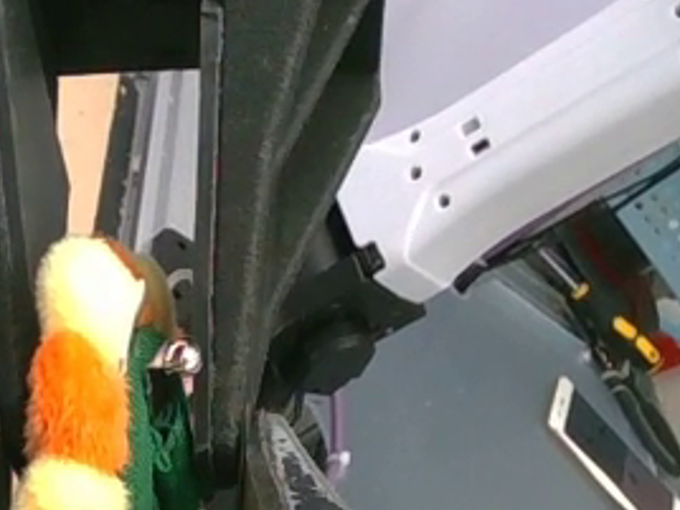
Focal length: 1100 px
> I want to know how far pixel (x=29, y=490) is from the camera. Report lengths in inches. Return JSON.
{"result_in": 4.5}
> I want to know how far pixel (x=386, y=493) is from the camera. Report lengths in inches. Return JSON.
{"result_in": 26.2}
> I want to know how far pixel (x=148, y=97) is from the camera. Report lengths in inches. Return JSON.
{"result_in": 28.6}
